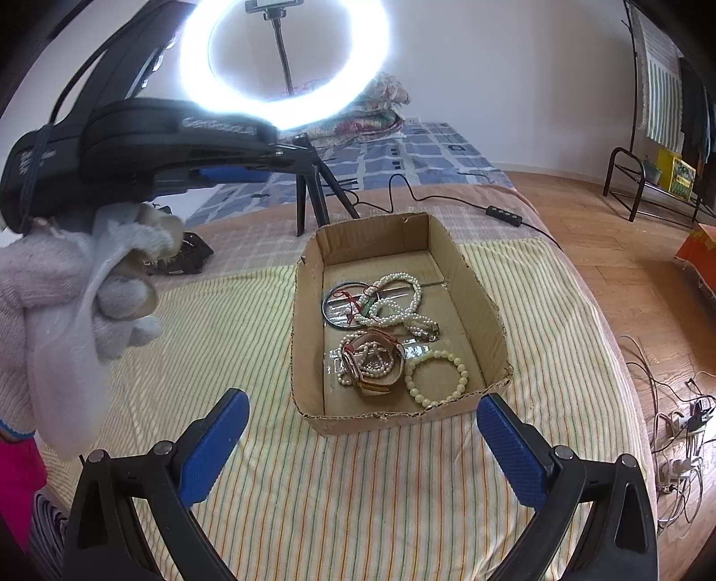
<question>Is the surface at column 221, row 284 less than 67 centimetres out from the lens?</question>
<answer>yes</answer>
